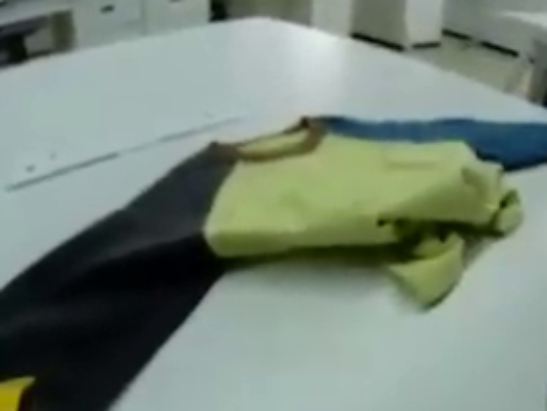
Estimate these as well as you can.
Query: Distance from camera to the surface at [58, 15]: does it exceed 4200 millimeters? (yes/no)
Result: no
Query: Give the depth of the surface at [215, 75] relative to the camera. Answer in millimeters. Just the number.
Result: 686
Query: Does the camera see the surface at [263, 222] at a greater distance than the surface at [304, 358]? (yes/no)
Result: yes
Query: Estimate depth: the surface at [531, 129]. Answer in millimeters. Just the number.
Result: 530
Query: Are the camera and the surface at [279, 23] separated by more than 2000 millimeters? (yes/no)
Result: no
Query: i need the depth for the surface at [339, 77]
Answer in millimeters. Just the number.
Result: 679
